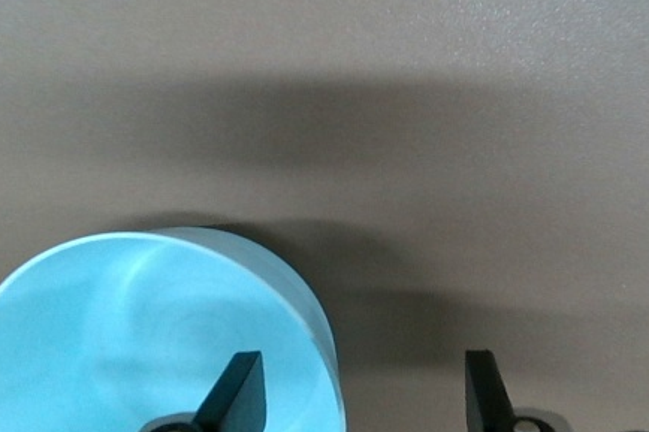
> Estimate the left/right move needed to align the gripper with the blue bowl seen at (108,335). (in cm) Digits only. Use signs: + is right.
-10.2
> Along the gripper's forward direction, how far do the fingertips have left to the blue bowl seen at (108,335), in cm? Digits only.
5.7
